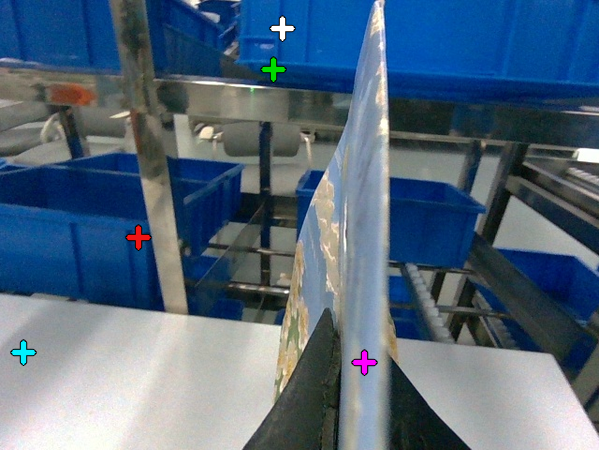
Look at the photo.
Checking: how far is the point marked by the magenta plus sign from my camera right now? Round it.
7 cm.
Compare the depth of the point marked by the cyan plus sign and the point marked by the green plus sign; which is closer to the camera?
The point marked by the green plus sign.
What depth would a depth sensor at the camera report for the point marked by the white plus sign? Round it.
38 cm.
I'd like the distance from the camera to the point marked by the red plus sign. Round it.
60 cm.
